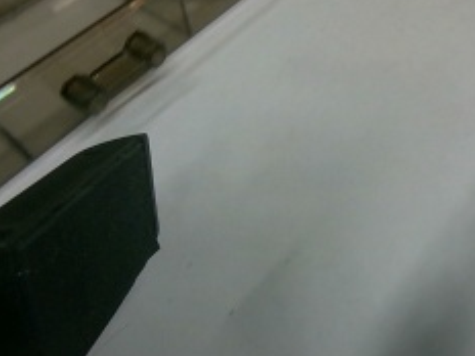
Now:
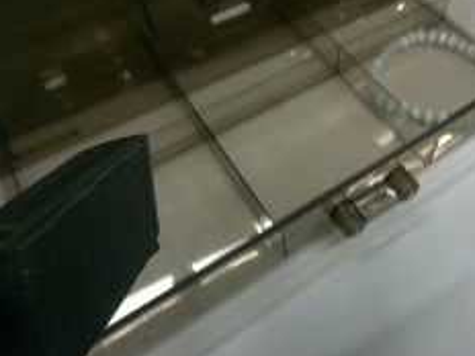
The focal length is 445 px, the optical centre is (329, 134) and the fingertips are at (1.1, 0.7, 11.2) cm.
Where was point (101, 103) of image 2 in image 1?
out of view
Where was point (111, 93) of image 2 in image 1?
out of view
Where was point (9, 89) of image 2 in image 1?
out of view
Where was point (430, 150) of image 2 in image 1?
[180, 15]
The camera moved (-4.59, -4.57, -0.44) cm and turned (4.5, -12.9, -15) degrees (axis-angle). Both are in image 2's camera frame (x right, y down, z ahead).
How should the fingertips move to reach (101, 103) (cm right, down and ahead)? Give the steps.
Same point in image 1: out of view, so can't triangulate
Depth by eye ≈ 18.6 cm
Right of the camera = (x − centre x) × depth ÷ focal length = (101 − 329) × 18.6 ÷ 445 = -9.5 cm
Down from the camera = (y − centre y) × depth ÷ focal length = (103 − 134) × 18.6 ÷ 445 = -1.3 cm
Offset = (right, down, depth) − fingertips = (-9.5, -1.3, 18.6) − (1.1, 0.7, 11.2) = (-10.6, -2.0, 7.4) cm
Would closing now pinch that exact spot? no
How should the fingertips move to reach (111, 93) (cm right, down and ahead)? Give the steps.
Same point in image 1: out of view, so can't triangulate
Depth by eye ≈ 18.6 cm
Right of the camera = (x − centre x) × depth ÷ focal length = (111 − 329) × 18.6 ÷ 445 = -9.1 cm
Down from the camera = (y − centre y) × depth ÷ focal length = (93 − 134) × 18.6 ÷ 445 = -1.7 cm
Offset = (right, down, depth) − fingertips = (-9.1, -1.7, 18.6) − (1.1, 0.7, 11.2) = (-10.2, -2.4, 7.4) cm
Would closing now pinch that exact spot? no
